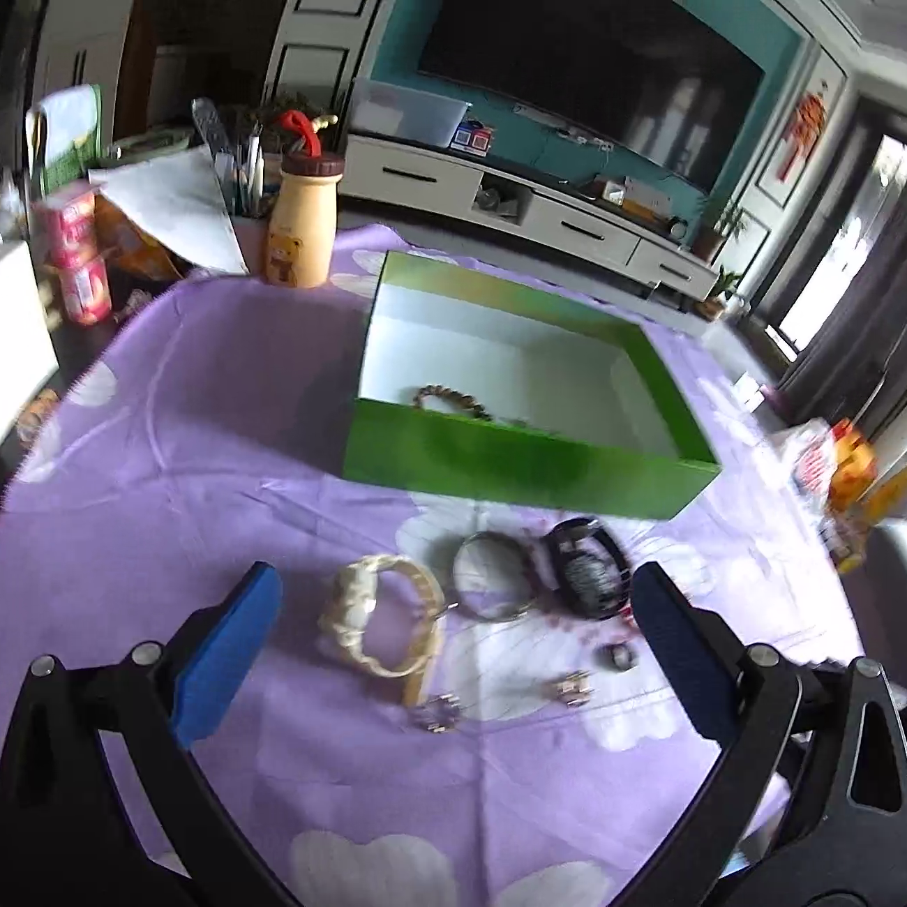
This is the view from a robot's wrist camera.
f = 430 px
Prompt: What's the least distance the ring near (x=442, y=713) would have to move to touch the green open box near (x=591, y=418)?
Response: 12.9 cm

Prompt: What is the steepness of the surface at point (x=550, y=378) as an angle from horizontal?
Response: 1 degree

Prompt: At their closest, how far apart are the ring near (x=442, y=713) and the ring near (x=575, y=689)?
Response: 5.6 cm

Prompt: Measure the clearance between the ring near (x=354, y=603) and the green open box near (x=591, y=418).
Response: 6.0 cm

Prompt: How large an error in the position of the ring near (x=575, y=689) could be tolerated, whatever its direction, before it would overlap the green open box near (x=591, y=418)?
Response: 11.9 cm

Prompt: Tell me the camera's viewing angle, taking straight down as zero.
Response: 44 degrees

